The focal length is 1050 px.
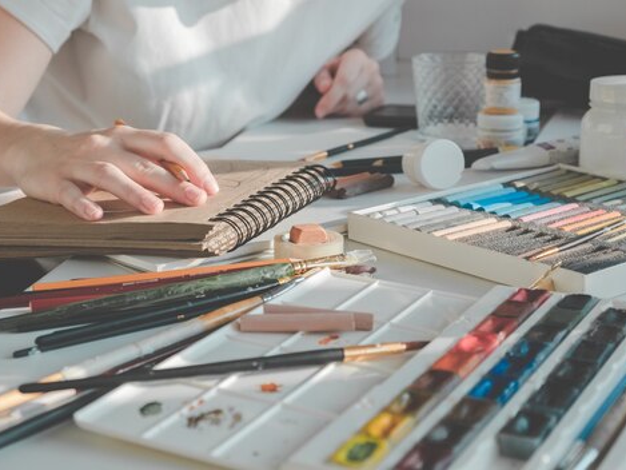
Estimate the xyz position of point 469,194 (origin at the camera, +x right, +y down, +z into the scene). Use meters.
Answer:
(0.14, -0.04, 0.92)

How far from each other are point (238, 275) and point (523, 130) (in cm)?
55

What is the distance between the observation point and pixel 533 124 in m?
1.19

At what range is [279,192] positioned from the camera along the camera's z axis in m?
0.90

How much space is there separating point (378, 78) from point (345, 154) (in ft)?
0.89

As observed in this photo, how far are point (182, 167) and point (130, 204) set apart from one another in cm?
6

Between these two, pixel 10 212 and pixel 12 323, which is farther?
pixel 10 212

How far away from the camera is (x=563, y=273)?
732 mm

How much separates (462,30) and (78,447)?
52.6 inches

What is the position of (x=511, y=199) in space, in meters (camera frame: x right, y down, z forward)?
(0.17, -0.03, 0.91)

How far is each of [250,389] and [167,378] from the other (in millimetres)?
48

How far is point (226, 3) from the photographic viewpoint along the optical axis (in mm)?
1291

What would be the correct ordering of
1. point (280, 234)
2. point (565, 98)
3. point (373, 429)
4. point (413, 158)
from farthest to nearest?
point (565, 98) → point (413, 158) → point (280, 234) → point (373, 429)

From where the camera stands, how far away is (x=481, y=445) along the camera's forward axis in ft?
1.62

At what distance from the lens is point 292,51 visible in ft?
4.53

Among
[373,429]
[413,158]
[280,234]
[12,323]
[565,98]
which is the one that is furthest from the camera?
[565,98]

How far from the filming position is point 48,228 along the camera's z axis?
842mm

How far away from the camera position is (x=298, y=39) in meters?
1.38

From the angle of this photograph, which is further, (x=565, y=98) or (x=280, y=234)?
(x=565, y=98)

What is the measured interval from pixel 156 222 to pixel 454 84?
557mm

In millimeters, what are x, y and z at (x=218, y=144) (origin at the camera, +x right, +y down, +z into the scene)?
(-122, -116, 1359)

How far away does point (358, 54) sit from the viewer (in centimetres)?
143

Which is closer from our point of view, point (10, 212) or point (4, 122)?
point (10, 212)
